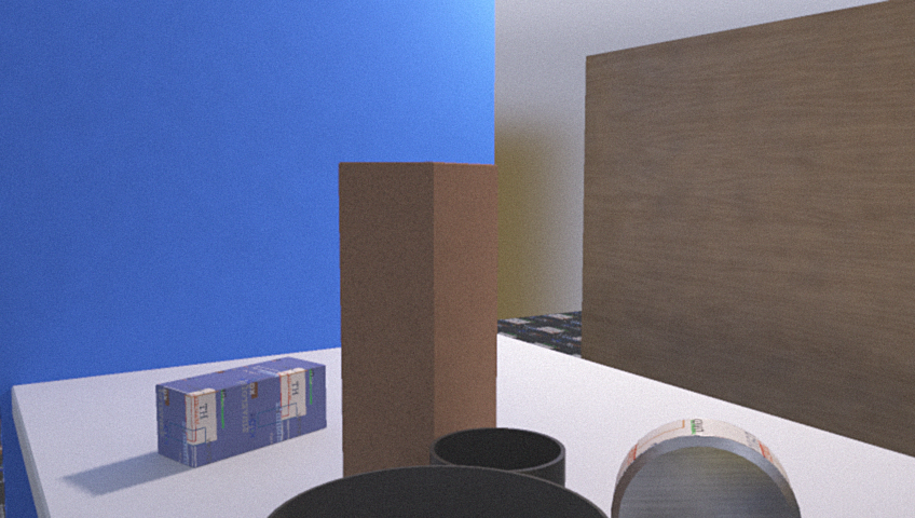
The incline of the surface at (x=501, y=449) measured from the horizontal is 90°.
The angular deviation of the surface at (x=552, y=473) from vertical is 0°.
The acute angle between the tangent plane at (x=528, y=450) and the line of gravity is 0°.
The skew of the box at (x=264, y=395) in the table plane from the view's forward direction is 40°.
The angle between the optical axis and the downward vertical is 84°.
